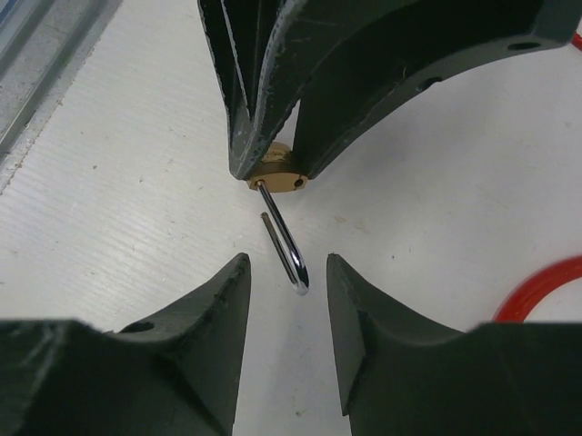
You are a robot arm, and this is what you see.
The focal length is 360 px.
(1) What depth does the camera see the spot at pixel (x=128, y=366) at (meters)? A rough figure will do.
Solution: It's 0.05 m away.
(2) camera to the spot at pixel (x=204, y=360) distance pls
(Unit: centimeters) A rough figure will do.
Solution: 7 cm, roughly.
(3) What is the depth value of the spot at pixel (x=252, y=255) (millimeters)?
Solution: Maybe 211 mm.
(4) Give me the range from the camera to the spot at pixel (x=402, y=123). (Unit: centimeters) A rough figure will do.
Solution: About 23 cm from the camera.
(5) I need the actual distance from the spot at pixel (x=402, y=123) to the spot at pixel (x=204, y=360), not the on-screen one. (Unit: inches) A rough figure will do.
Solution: Somewhere around 8 in.
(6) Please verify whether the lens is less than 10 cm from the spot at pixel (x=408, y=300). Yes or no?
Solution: No
